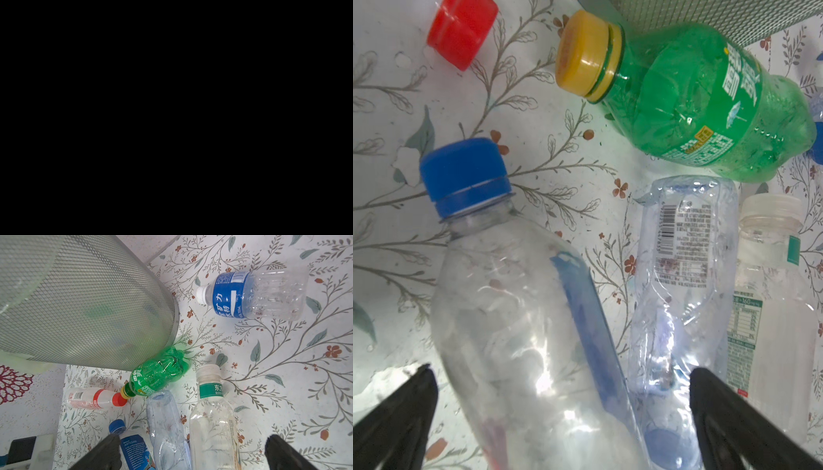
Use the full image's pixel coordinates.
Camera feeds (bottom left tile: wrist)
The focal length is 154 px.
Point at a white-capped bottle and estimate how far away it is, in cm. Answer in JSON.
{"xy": [213, 436], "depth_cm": 19.8}
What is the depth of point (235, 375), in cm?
25.3
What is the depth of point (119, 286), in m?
0.222
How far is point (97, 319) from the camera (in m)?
0.220
